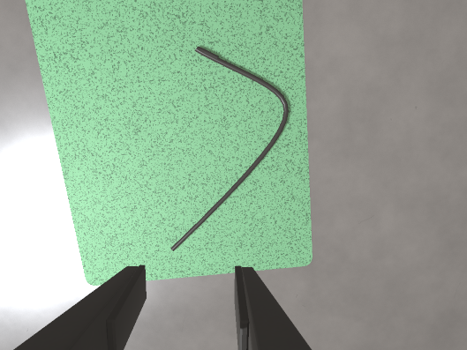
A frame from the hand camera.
how do i move the hand so it points straight at the surface at 378,339, left/right and up/down
(A) 236 mm to the right, 246 mm down
(B) 236 mm to the right, 246 mm up
(C) 236 mm to the left, 246 mm down
(D) 236 mm to the left, 246 mm up
A
Is the surface at 100,145 left or right of the robot hand?
(A) right
(B) left
B
Along the approach direction, how far must the gripper still advance to reach the surface at 378,339?
(A) 185 mm
(B) 282 mm
B
Is the gripper lined up with the surface at 263,195 to within 40 mm?
(A) Yes
(B) No
B
Is the gripper going to be short of the surface at 263,195 even after moving 100 mm in the direction it points?
(A) Yes
(B) No
A
on the wrist cam picture how far up or down is the surface at 100,145 from where the fingers aim
(A) 31 mm up
(B) 31 mm down
A
